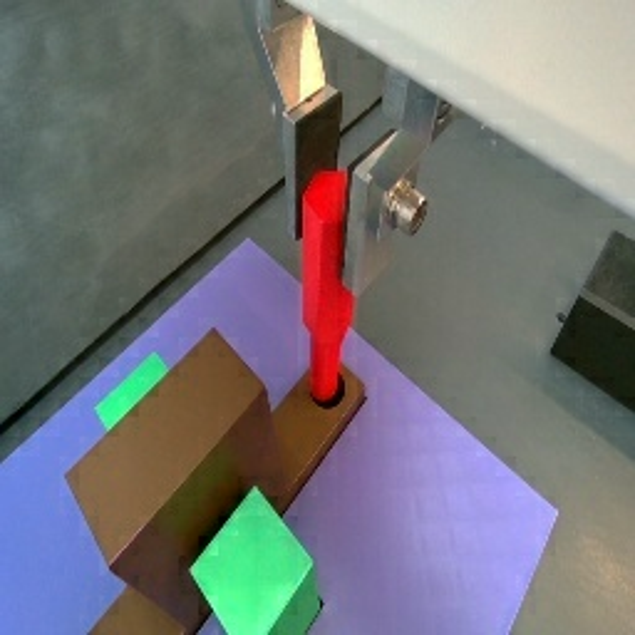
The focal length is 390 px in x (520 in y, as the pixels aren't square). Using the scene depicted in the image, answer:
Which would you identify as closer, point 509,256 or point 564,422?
point 564,422

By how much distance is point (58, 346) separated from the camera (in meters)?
0.300

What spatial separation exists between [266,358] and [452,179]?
0.268m

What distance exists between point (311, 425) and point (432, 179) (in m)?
0.279

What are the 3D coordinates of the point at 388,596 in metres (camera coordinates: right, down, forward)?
(0.035, 0.091, 0.170)

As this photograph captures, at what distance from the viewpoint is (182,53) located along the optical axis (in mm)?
354

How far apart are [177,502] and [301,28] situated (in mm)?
118

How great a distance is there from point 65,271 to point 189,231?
102 mm

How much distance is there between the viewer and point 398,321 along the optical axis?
0.313 metres

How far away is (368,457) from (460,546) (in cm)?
5.2

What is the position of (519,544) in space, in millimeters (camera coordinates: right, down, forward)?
(96, 77, 176)

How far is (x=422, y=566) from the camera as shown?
17.5cm

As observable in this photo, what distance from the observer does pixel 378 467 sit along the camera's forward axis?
0.653 feet

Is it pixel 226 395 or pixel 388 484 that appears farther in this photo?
pixel 388 484

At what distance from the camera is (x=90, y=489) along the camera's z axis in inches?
4.62

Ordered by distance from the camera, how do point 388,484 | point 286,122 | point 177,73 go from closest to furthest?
1. point 286,122
2. point 388,484
3. point 177,73

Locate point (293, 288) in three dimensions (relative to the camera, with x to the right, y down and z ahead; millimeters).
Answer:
(-11, -16, 263)

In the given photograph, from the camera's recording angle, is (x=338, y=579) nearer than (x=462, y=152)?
Yes

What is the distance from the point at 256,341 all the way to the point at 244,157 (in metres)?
0.193

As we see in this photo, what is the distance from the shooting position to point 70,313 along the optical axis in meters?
0.305

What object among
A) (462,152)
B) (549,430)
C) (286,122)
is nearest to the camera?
(286,122)

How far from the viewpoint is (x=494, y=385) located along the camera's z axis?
279 mm

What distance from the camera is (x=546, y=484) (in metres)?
0.242
